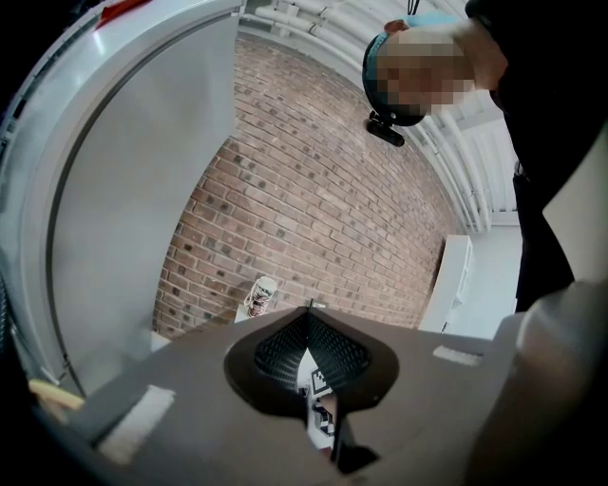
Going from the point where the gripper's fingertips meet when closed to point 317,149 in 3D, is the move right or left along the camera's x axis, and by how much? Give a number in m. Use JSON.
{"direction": "right", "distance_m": 0.060}

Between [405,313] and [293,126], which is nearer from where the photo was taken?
[293,126]

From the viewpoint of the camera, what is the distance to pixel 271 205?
0.65 metres

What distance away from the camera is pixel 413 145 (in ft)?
3.37

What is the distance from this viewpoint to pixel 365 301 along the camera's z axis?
2.884 ft

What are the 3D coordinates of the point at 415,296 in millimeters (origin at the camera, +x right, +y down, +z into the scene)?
(1047, 541, 1114)

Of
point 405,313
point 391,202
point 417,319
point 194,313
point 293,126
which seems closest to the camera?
point 194,313

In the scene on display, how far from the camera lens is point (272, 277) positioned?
0.67 metres

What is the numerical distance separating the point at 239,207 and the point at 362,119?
1019mm

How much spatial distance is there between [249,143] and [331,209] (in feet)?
1.73

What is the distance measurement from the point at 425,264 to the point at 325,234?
1.14 meters

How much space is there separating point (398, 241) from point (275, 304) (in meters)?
0.94

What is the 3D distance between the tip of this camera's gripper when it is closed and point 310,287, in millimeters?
657

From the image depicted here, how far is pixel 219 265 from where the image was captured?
1.912 feet

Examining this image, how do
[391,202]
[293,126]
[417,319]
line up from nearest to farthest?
[293,126] → [391,202] → [417,319]

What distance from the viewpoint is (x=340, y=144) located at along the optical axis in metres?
0.75

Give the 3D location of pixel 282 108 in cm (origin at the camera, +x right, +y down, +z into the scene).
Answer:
(-12.3, -72.1, 62.1)

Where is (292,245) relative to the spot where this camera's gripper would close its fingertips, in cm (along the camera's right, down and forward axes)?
(-7.1, -2.6, 58.0)

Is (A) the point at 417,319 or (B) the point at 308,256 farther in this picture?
(A) the point at 417,319

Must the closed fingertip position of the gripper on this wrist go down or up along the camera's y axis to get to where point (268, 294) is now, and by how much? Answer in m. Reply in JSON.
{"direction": "down", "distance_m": 0.169}

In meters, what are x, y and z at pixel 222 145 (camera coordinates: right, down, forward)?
(-0.384, -0.440, 0.547)

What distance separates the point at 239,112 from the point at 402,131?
1.32 meters

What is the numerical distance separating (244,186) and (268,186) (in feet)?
0.35

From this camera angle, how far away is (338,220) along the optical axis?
2.523ft

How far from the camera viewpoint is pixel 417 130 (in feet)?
2.99

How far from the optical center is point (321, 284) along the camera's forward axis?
758 mm

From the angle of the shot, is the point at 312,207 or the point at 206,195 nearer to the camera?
the point at 206,195
